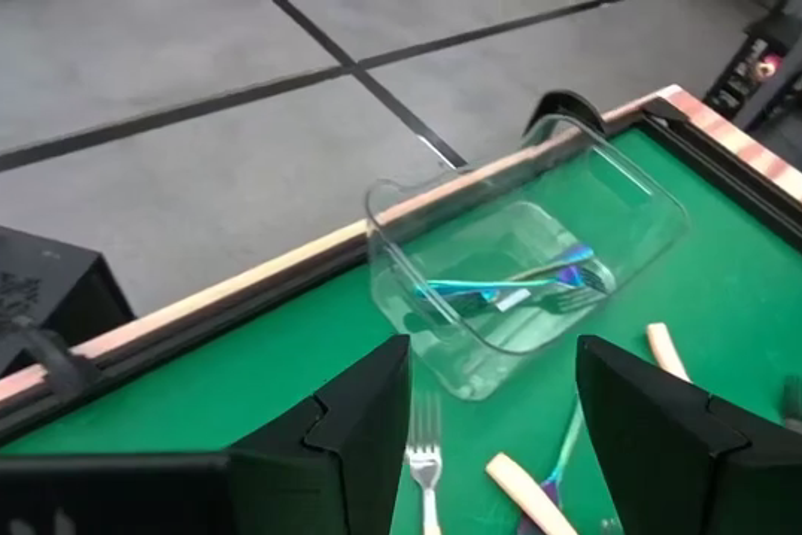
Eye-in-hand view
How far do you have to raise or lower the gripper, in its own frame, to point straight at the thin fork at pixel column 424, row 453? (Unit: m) down 0.187
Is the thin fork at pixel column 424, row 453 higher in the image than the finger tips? no
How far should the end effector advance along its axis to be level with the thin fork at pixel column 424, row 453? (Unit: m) 0.187
